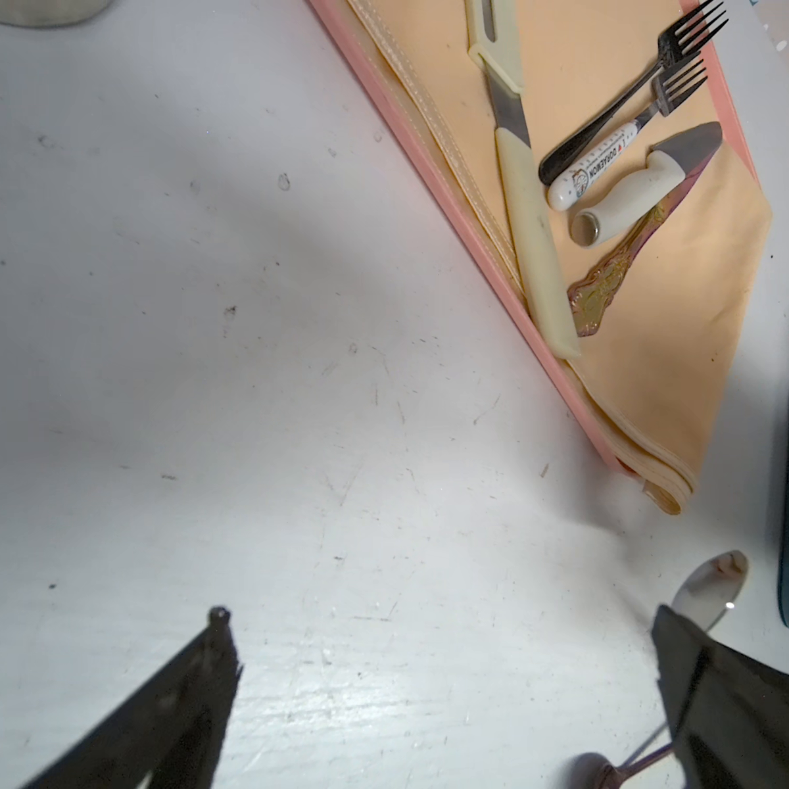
what sideways move puts the gripper in line with the fork @ (692, 31)?
Answer:
0.164 m right
The fork @ (692, 31): how far in front of the fingers, along the direction the hand points?
Answer:
0.301 m
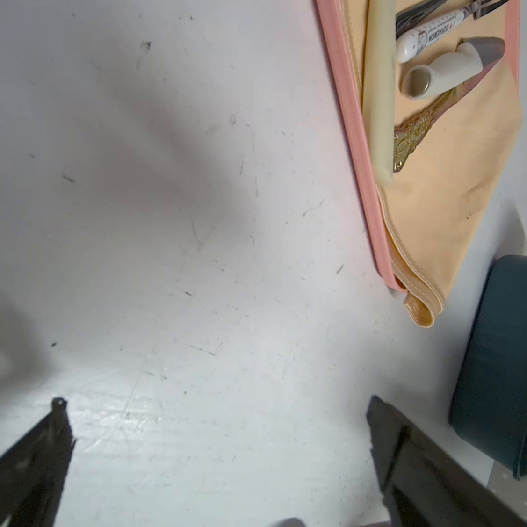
what sideways move puts the gripper in line with the peach cloth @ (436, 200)?
Answer:
0.171 m right
The peach cloth: how far in front of the fingers, along the direction the hand points?
Answer:
0.174 m
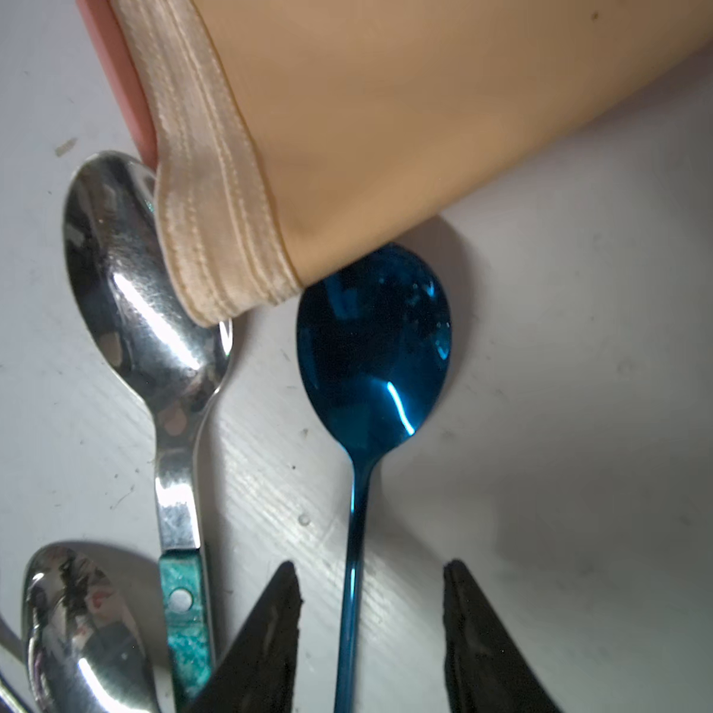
what sideways move puts the gripper in line with the glossy blue spoon?
Answer:
0.003 m right
The glossy blue spoon: how far in front of the fingers, along the direction the hand points?
Answer:
0.035 m
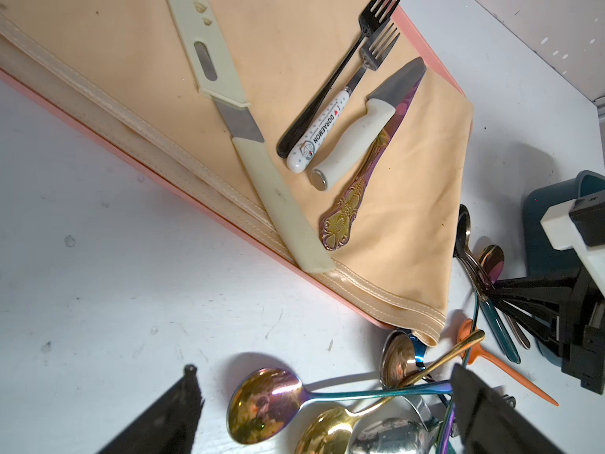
what sideways move puts the gripper in line with the white-handled knife @ (206, 48)?
Answer:
0.078 m left
The spoon @ (324, 441): how far in front of the fingers, along the direction the hand points?
Answer:
0.037 m
